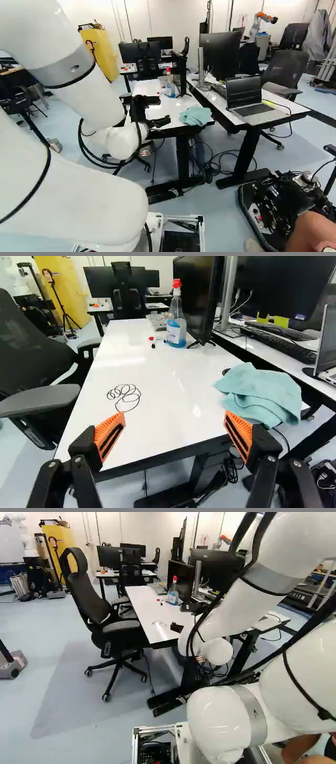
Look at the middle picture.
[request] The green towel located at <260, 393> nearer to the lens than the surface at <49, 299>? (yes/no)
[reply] yes
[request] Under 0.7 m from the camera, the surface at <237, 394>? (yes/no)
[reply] yes
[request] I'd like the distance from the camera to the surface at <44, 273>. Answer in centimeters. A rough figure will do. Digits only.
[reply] 262
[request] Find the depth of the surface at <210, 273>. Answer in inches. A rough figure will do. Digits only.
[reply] 16
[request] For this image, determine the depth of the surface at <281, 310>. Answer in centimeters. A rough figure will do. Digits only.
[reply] 56
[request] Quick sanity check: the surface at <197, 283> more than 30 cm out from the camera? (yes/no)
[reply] yes
